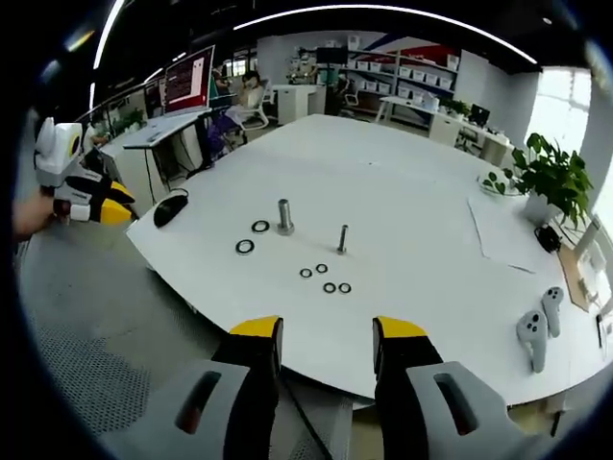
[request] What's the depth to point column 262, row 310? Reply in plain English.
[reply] Looks like 27.1 centimeters.
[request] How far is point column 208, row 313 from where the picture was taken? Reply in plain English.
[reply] 26.2 centimeters.
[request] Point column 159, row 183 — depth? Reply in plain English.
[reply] Roughly 173.0 centimeters from the viewpoint.
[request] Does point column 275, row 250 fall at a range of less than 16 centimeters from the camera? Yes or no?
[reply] No
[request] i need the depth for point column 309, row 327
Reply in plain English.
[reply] Point column 309, row 327 sits about 25.2 centimeters away.
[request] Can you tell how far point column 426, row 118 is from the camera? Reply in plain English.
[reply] It's about 380.2 centimeters away.
